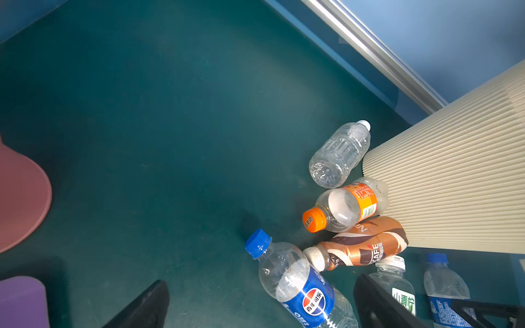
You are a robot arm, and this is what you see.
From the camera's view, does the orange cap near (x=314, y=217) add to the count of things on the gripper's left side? No.
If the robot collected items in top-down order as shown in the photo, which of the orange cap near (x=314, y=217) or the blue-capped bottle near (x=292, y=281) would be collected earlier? The orange cap.
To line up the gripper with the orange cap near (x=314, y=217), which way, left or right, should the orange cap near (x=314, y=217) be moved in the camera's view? Left.
